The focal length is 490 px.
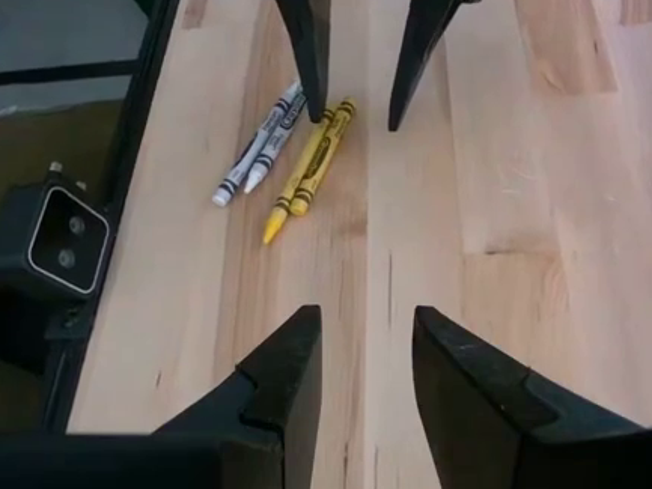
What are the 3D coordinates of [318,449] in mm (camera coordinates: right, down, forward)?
(-3, 85, 202)

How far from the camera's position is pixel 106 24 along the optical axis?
1736 mm

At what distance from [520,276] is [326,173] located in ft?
0.366

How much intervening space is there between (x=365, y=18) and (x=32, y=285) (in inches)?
9.68

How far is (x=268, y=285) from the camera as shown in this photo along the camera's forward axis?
0.788ft

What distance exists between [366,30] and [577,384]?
23.6cm

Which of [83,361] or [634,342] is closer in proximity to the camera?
[634,342]

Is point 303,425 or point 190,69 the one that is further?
point 190,69

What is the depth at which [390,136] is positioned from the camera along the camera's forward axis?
268mm

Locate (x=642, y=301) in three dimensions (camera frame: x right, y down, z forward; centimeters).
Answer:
(13.5, 2.4, 20.5)

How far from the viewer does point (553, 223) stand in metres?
0.229

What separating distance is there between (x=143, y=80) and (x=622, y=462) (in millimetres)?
342

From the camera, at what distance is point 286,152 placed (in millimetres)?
276

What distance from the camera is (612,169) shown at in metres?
0.236

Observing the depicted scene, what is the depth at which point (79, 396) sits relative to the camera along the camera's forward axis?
0.232 meters

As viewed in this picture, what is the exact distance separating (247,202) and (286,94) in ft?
0.235

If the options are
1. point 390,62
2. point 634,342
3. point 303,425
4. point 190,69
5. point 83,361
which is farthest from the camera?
point 190,69

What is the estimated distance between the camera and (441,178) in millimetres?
251

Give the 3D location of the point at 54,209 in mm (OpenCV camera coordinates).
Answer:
(-126, -16, 227)

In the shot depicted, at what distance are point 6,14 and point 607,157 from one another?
231.8 cm

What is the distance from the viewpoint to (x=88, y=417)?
0.741 ft

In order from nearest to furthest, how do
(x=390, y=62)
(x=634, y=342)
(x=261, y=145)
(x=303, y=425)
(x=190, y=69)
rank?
(x=303, y=425) < (x=634, y=342) < (x=261, y=145) < (x=390, y=62) < (x=190, y=69)

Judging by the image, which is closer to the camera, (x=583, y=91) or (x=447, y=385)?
(x=447, y=385)
